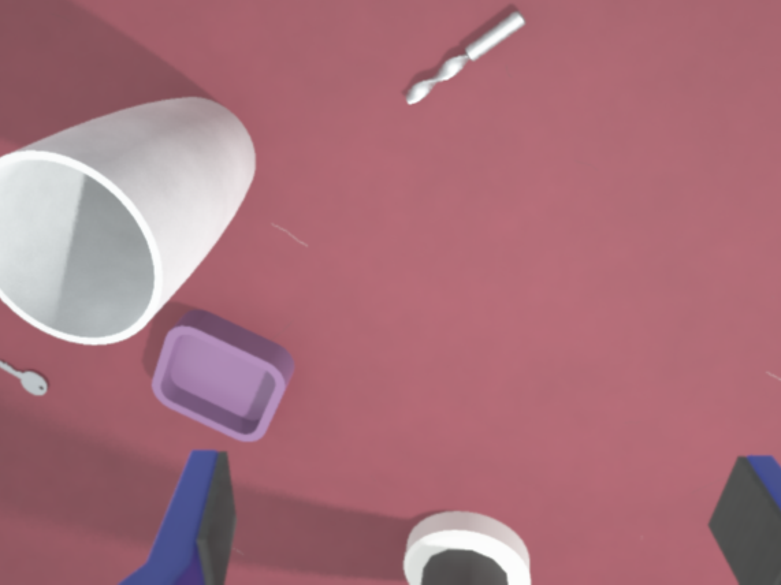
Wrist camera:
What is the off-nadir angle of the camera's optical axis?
31°
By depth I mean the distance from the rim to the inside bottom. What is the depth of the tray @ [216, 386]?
1.5 centimetres
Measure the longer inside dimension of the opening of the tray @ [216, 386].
7.2 centimetres
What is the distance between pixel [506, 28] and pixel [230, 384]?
28.9 centimetres
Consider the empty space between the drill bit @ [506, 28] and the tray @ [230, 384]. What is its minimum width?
18.5 centimetres
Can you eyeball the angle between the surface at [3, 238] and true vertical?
0°
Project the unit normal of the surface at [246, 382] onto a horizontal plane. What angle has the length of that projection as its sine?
0°
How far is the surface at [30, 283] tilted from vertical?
0°
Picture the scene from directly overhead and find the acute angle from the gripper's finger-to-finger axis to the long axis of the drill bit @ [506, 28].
39°
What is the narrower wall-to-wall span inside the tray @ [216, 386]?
6.2 centimetres
